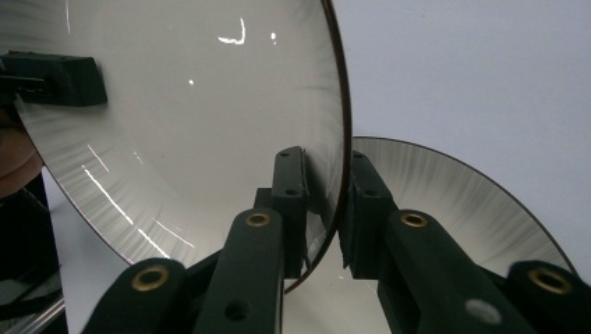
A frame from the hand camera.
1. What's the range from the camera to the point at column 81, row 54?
Close to 0.154 meters.
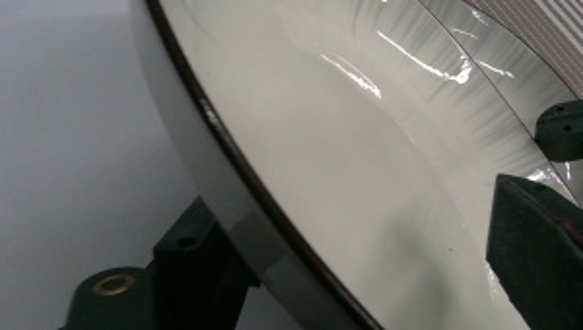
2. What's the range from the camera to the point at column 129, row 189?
Close to 0.147 meters.
